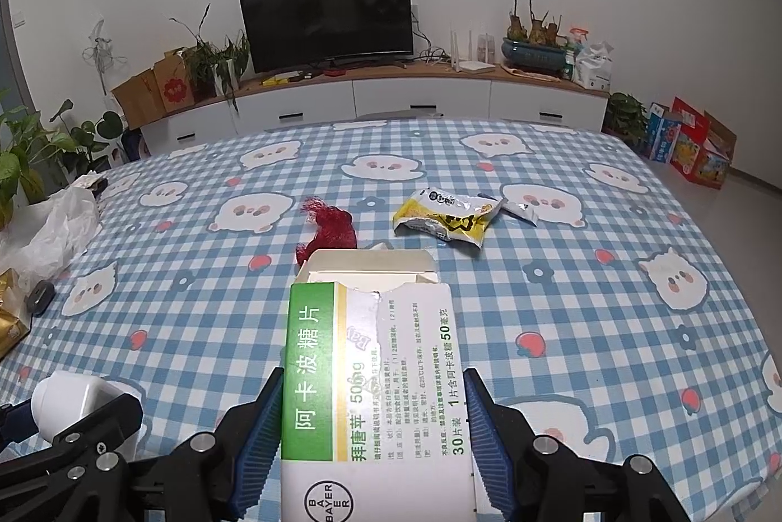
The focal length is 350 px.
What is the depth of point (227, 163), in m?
0.482
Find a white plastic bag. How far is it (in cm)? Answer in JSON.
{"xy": [592, 73], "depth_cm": 104.8}
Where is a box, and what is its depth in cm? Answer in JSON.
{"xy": [377, 458], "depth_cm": 9.6}
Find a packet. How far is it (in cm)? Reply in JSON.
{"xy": [446, 215], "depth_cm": 31.3}
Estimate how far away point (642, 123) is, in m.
1.201
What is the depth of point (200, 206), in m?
0.404
